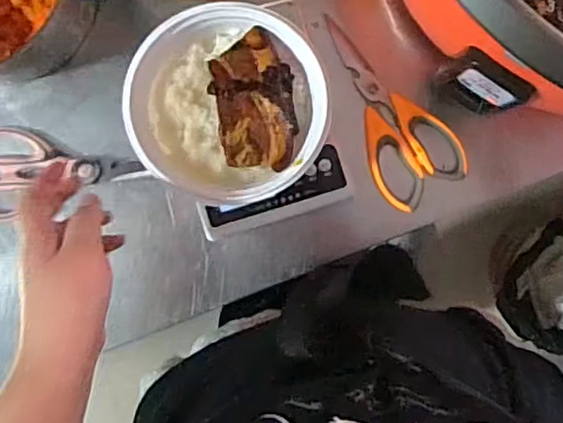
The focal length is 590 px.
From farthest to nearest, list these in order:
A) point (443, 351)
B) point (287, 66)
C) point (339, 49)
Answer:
point (339, 49) → point (287, 66) → point (443, 351)

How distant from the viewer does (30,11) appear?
21.28 inches

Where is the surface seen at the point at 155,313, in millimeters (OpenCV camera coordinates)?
(-119, 97, 641)

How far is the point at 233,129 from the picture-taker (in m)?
0.521

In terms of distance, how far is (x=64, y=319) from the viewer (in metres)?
0.456

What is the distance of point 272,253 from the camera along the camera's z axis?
24.59 inches

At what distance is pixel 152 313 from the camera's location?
641 millimetres

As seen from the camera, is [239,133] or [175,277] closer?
[239,133]

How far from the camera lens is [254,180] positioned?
534 mm

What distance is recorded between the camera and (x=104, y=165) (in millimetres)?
621

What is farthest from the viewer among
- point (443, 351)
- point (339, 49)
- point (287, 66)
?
point (339, 49)

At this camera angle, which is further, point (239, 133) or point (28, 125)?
point (28, 125)

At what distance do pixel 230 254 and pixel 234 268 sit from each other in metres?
0.014

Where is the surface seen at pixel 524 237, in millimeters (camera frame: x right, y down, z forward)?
(544, 62, 1273)

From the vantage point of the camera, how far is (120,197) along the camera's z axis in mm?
628

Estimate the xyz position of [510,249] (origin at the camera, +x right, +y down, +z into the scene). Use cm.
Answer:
(51.5, 8.9, 128.6)

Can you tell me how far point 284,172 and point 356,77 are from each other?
15.0 centimetres

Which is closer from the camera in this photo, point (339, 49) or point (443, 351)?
point (443, 351)

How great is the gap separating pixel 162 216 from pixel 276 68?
0.673ft

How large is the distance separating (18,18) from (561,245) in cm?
114.5

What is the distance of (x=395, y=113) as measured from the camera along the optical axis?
0.593 m

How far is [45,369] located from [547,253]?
111.5 centimetres
